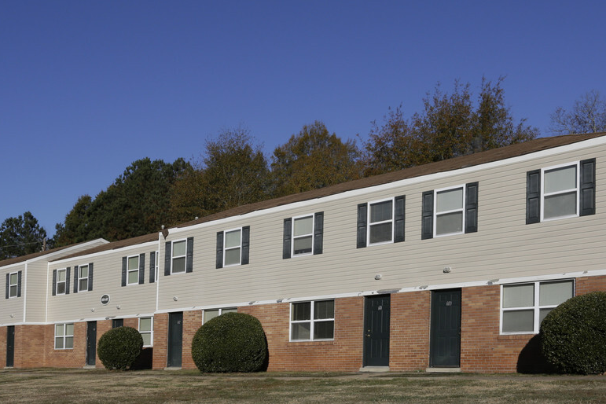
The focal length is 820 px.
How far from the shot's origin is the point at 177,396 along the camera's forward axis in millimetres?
17223

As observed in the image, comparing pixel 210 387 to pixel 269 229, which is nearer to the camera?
pixel 210 387

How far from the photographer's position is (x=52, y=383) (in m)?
23.4

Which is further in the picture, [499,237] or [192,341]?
[192,341]

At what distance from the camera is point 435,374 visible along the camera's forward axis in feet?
66.2

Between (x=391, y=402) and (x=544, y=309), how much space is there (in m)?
7.63

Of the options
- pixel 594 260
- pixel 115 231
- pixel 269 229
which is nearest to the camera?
pixel 594 260

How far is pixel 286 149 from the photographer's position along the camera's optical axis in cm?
6836

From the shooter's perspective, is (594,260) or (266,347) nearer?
(594,260)

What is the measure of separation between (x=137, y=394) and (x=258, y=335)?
8093 millimetres

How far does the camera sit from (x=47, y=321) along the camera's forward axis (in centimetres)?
4331

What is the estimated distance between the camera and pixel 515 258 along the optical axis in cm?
2038

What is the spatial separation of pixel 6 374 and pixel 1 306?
1395 cm

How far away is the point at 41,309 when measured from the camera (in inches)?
1719

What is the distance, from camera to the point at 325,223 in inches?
1027

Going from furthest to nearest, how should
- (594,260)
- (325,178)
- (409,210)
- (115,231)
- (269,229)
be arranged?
(115,231) → (325,178) → (269,229) → (409,210) → (594,260)

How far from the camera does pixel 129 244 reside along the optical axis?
37.4 metres

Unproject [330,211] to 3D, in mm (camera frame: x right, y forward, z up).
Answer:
(875, 26012, -293)

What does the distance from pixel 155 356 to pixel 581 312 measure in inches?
811

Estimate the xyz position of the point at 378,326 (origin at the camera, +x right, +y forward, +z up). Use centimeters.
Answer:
(221, 2380, -366)

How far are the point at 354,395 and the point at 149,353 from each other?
2076cm

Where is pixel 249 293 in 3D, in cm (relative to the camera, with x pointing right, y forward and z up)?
(-189, 2867, -323)

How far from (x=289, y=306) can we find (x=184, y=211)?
35.1 metres
